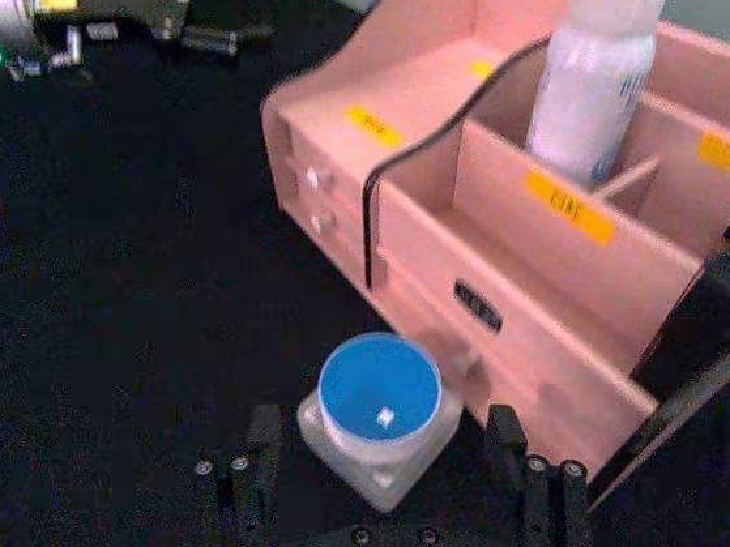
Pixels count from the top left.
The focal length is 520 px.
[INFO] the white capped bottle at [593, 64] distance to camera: 21.1 cm.
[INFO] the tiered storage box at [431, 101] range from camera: 33.1 cm.
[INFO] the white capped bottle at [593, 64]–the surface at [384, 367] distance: 15.7 cm.
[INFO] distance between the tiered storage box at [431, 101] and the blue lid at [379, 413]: 20.8 cm.
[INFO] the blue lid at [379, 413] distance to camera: 21.8 cm.
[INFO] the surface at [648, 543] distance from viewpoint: 23.2 cm.
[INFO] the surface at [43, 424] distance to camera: 27.3 cm.
